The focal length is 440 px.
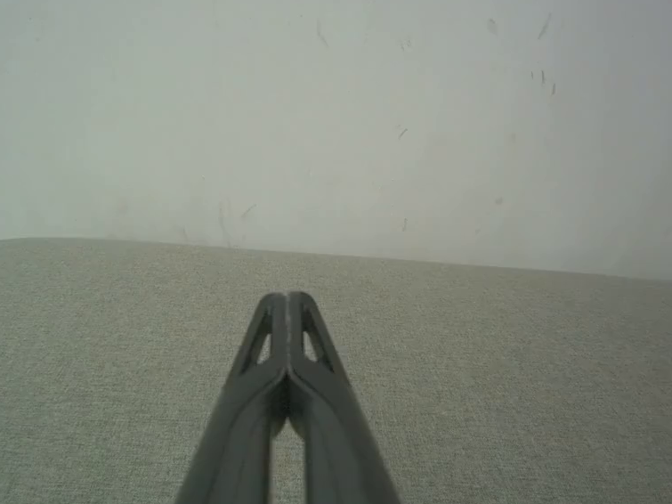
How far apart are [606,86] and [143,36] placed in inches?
22.71

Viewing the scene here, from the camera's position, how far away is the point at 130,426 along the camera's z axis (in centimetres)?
24.4

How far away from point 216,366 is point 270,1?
42.0cm

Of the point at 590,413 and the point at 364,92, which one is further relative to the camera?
the point at 364,92

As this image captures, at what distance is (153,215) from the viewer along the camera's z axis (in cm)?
60.8

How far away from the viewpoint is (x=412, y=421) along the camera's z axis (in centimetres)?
27.0

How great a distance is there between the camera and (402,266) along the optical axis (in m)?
0.47

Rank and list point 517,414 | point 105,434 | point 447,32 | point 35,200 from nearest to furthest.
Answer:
1. point 105,434
2. point 517,414
3. point 447,32
4. point 35,200

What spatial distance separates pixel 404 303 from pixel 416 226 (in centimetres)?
26.3

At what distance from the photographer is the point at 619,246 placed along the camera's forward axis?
0.68 metres

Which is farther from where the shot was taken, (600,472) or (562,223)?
(562,223)

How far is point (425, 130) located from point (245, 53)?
247 mm

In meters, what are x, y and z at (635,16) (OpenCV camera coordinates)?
(0.357, -0.281, 0.528)

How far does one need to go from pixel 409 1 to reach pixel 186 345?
1.479ft

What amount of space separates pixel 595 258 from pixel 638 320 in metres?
0.29

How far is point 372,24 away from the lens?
20.21 inches

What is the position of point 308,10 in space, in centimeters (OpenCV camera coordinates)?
(-3.2, -28.2, 50.1)

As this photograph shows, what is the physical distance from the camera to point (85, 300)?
350 mm

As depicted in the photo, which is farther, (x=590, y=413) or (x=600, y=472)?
(x=590, y=413)

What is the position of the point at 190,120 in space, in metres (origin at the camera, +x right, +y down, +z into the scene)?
(-0.189, -0.170, 0.550)

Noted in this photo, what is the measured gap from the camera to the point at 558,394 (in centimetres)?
30.8

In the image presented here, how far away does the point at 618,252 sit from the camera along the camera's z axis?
0.68m

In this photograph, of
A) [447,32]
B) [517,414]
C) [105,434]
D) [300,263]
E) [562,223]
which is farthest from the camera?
[562,223]
